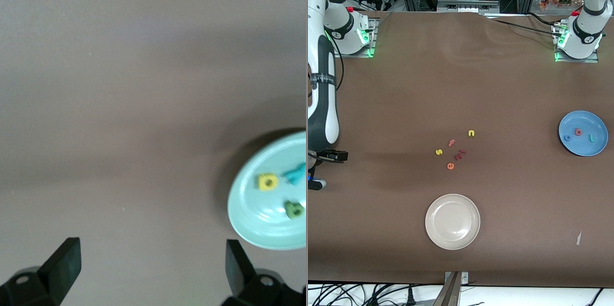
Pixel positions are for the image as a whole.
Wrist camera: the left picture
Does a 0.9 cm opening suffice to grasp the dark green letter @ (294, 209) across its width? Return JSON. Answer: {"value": false}
